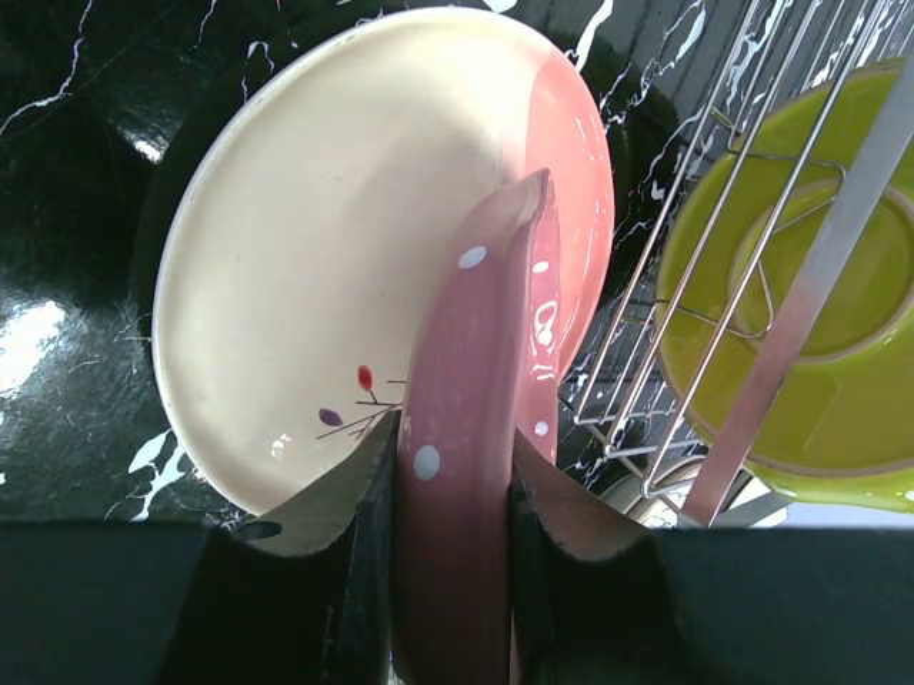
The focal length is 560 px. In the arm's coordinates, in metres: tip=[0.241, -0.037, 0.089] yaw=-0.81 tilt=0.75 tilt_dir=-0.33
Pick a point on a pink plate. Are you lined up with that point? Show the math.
Pink plate: pixel (479, 358)
Going straight down, the gripper lands at: (322, 318)
Offset right in the image ≈ -0.009 m, ignoring height (the point only appears right of the landing spot because of the viewpoint)
Offset up in the image ≈ 0.034 m, ignoring height (the point only appears below the landing spot because of the viewpoint)
Image right, in the arm's axes = (cos(yaw), sin(yaw)) = (cos(-0.81), sin(-0.81)) = (0.689, -0.724)
Image up, in the arm's axes = (-sin(yaw), cos(yaw)) = (0.724, 0.689)
Move = offset right · image right + offset up · image up = -0.009 · (0.689, -0.724) + 0.034 · (0.724, 0.689) = (0.018, 0.030) m
New position = tip + move = (0.241, -0.037) + (0.018, 0.030) = (0.259, -0.007) m
Length of the move = √(0.018² + 0.030²) = 0.035 m
Lined up (within 0.02 m)? 0.035 ≥ 0.02, so no
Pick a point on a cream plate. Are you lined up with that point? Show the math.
Cream plate: pixel (302, 273)
Going straight down, the gripper lands at: (322, 318)
Offset right in the image ≈ -0.005 m
Offset up in the image ≈ 0.018 m
Image right, in the arm's axes = (cos(yaw), sin(yaw)) = (cos(-0.81), sin(-0.81)) = (0.689, -0.724)
Image up, in the arm's axes = (-sin(yaw), cos(yaw)) = (0.724, 0.689)
Move = offset right · image right + offset up · image up = -0.005 · (0.689, -0.724) + 0.018 · (0.724, 0.689) = (0.010, 0.016) m
New position = tip + move = (0.241, -0.037) + (0.010, 0.016) = (0.251, -0.021) m
Length of the move = √(0.010² + 0.016²) = 0.019 m
Lined up (within 0.02 m)? 0.019 < 0.02, so yes
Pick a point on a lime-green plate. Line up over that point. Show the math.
Lime-green plate: pixel (843, 344)
Going straight down, the gripper lands at: (322, 318)
Offset right in the image ≈ 0.163 m
Offset up in the image ≈ -0.016 m
Image right, in the arm's axes = (cos(yaw), sin(yaw)) = (cos(-0.81), sin(-0.81)) = (0.689, -0.724)
Image up, in the arm's axes = (-sin(yaw), cos(yaw)) = (0.724, 0.689)
Move = offset right · image right + offset up · image up = 0.163 · (0.689, -0.724) + (-0.016) · (0.724, 0.689) = (0.101, -0.129) m
New position = tip + move = (0.241, -0.037) + (0.101, -0.129) = (0.342, -0.166) m
Length of the move = √(0.101² + (-0.129)²) = 0.164 m
Lined up before the move (within 0.02 m)? 0.164 ≥ 0.02, so no
